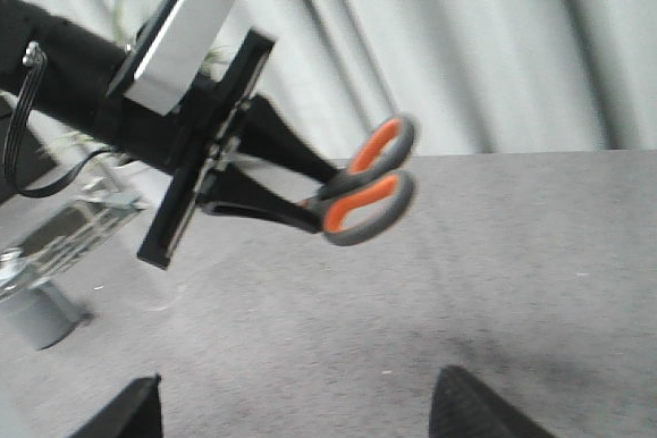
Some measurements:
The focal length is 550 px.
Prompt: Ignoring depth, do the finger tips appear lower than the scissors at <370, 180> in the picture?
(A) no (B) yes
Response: B

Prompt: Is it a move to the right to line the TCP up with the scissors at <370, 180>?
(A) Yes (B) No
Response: A

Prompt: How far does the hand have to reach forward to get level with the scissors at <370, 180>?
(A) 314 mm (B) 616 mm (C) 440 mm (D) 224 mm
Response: D

